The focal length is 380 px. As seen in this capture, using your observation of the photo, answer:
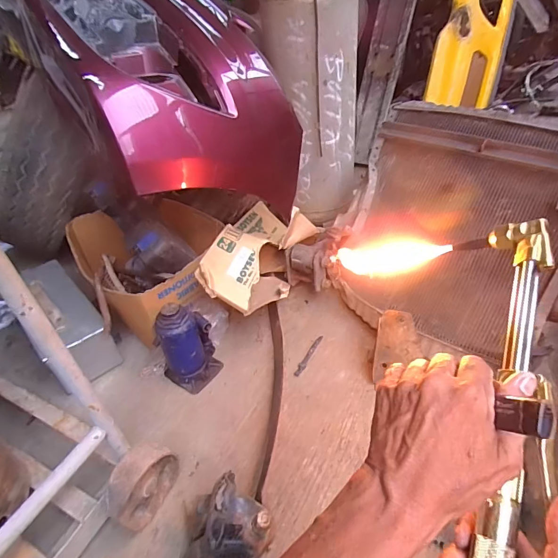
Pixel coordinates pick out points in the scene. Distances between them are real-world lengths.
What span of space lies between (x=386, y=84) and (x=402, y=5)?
34.9 centimetres

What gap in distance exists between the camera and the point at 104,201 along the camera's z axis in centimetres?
102.1

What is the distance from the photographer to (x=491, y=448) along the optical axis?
245mm

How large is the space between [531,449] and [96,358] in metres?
0.989

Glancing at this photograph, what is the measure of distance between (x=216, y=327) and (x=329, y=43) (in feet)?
2.829

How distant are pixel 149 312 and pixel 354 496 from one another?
0.789 meters

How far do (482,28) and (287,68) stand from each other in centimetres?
93.2

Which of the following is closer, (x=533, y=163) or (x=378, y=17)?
(x=533, y=163)

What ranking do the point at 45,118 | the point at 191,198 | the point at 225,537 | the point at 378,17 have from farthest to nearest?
the point at 378,17, the point at 191,198, the point at 45,118, the point at 225,537

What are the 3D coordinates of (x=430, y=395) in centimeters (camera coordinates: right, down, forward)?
(10.5, 8.1, 26.0)

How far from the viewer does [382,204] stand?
103.4 centimetres

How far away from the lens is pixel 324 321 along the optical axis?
1.106 meters

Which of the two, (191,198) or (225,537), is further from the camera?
(191,198)

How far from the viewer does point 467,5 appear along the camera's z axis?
143.3 centimetres

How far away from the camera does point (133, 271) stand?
119.3 centimetres

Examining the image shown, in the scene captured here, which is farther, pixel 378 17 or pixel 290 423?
pixel 378 17

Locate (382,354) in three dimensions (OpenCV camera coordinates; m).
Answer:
(0.247, 0.180, 0.899)

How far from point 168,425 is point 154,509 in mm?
172

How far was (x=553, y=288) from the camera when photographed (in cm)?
80.3

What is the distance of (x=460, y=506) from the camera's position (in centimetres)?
24.4

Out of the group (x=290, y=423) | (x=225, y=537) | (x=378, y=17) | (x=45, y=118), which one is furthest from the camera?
(x=378, y=17)

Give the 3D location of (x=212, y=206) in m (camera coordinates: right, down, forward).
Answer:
(-0.226, -0.248, 1.283)

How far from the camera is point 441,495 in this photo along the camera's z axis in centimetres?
24.3
